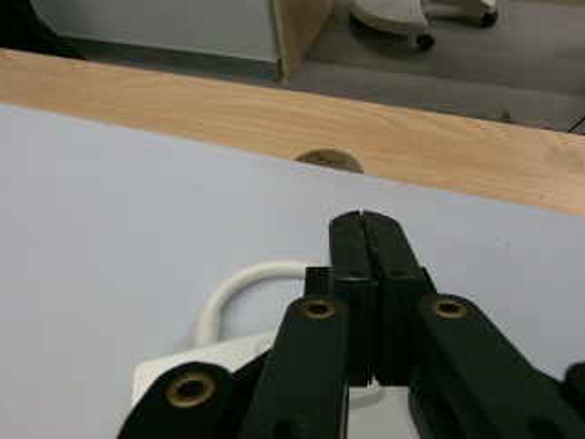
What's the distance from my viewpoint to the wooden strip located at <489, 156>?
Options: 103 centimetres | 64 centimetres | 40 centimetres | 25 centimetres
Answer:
25 centimetres
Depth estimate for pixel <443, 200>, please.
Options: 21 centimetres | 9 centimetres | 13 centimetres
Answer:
21 centimetres
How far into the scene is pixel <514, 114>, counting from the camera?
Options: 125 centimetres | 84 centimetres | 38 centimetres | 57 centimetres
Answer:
125 centimetres
